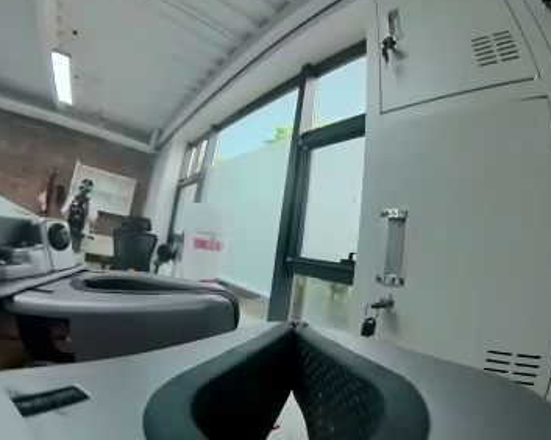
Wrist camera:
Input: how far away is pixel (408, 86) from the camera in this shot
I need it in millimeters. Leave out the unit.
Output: 323
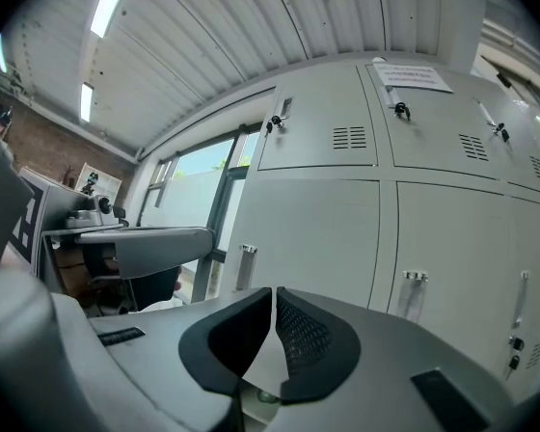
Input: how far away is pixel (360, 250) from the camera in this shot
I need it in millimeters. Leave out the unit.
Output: 197
